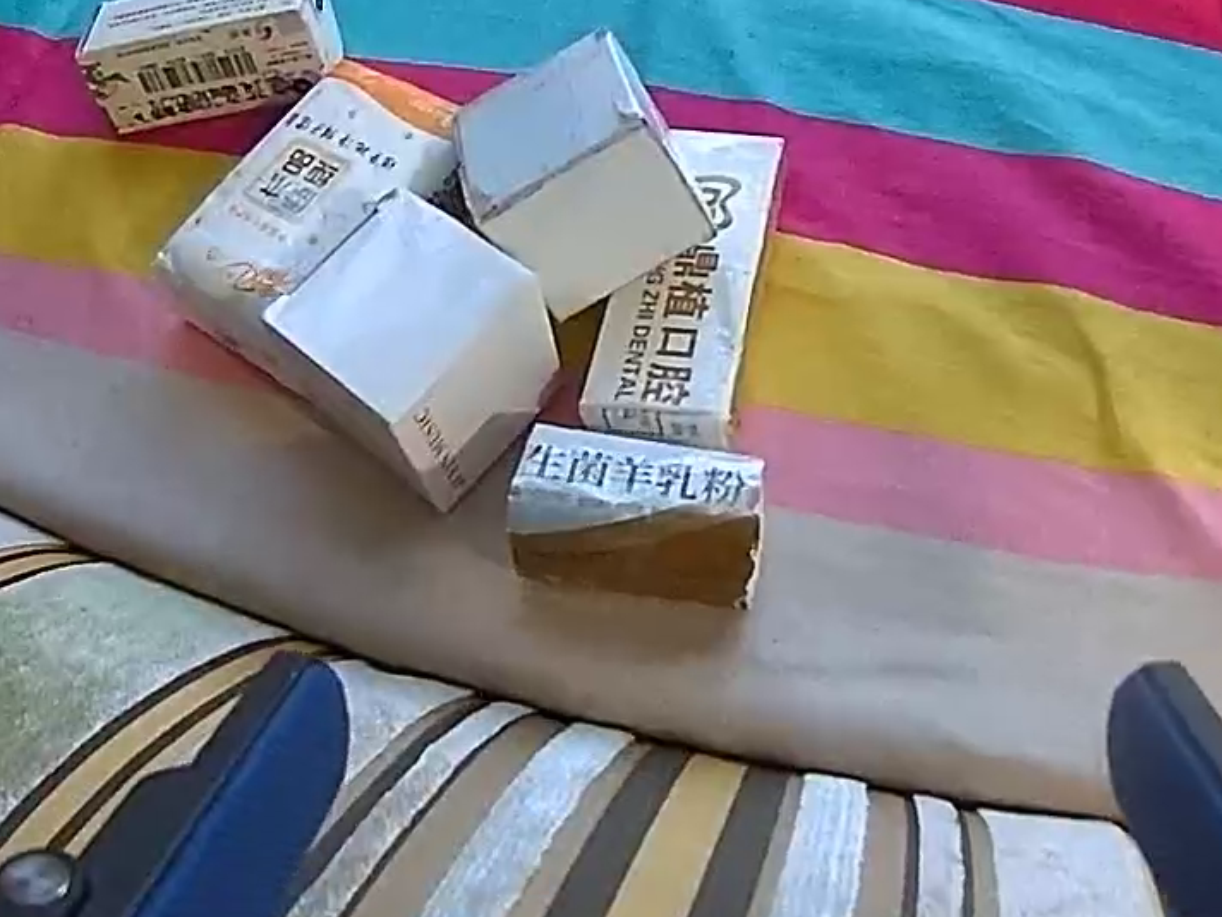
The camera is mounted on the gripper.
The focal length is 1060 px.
the small white box at pixel (x=575, y=181) how wide
I need it in mm. A rough figure will do. Spell it out. Answer: Forty-one millimetres
How far away from the viewer does the small white box at pixel (x=575, y=181) sit, in mm? A rough figure will do. Spell it out. Answer: One hundred ninety-eight millimetres
